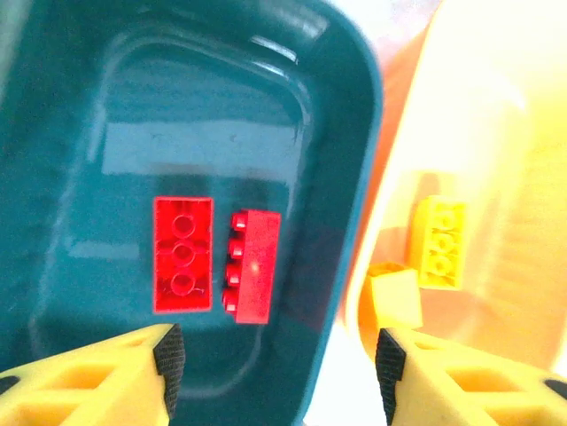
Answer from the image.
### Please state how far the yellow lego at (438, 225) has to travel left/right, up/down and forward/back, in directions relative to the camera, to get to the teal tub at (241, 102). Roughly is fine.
left by 14 cm; up by 8 cm; back by 2 cm

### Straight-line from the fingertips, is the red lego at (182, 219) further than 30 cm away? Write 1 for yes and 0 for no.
0

